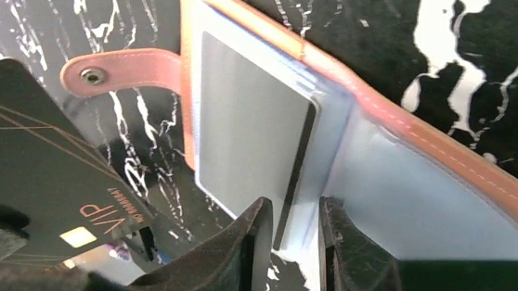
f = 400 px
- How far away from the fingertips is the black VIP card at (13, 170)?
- I estimate 3.5 in.
